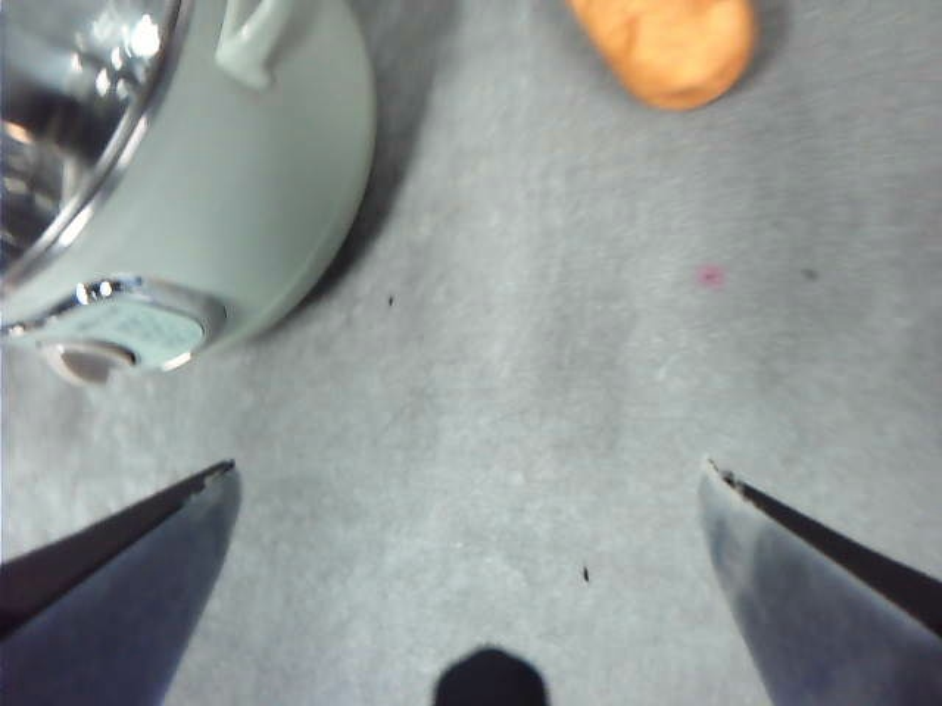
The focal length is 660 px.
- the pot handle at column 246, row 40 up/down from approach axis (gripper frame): up 90 millimeters
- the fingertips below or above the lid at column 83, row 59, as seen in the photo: below
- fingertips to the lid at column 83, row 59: left 230 millimeters, up 90 millimeters, forward 313 millimeters
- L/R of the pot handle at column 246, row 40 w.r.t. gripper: left
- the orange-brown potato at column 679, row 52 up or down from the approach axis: up
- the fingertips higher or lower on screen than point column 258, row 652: higher
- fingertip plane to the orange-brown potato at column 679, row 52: 178 millimeters
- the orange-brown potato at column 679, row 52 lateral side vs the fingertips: right
